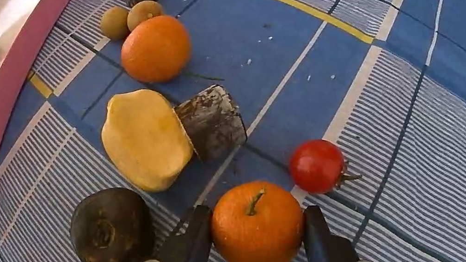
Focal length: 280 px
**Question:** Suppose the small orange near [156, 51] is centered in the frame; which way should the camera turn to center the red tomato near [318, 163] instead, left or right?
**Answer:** Right.

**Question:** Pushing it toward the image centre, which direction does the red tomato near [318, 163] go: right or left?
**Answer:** Left.

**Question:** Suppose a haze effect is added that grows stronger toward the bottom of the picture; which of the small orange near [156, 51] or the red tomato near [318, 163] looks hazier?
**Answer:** The red tomato.

